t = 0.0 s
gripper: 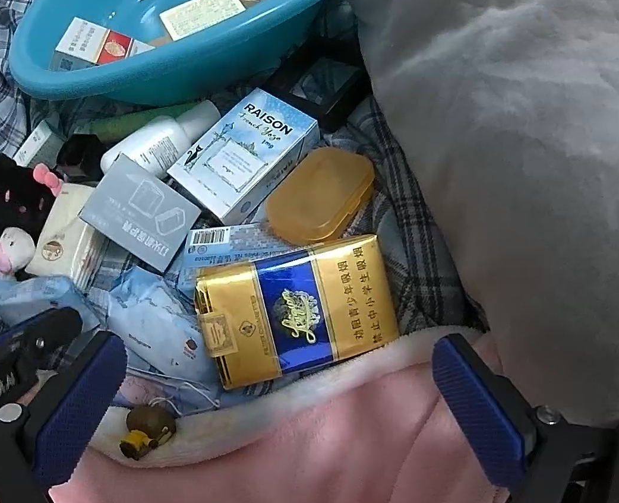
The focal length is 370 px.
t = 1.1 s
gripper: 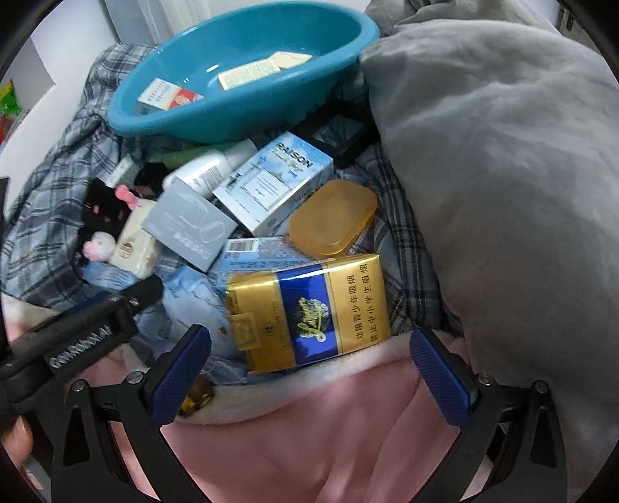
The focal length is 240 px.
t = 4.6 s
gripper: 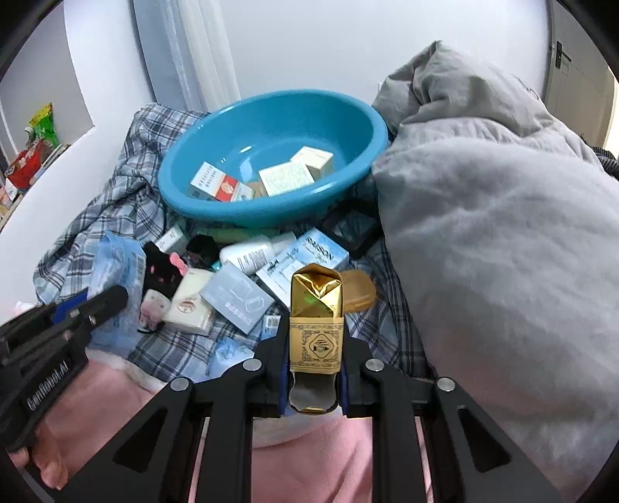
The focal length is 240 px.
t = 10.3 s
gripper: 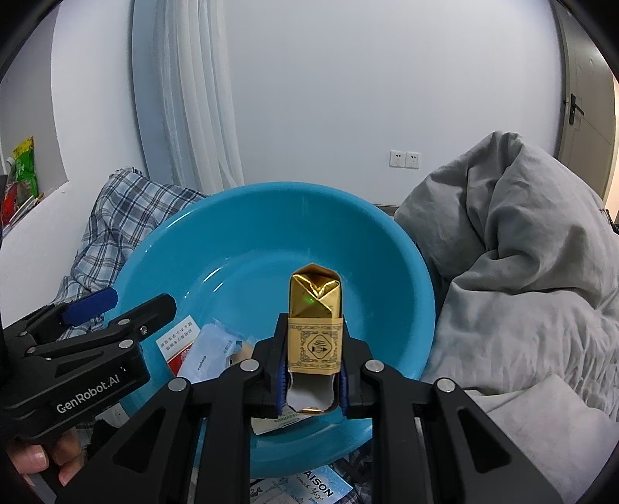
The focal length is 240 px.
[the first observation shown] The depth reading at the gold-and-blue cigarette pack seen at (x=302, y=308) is 6.2 inches.
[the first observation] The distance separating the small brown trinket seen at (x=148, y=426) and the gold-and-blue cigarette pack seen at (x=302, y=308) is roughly 4.2 inches.
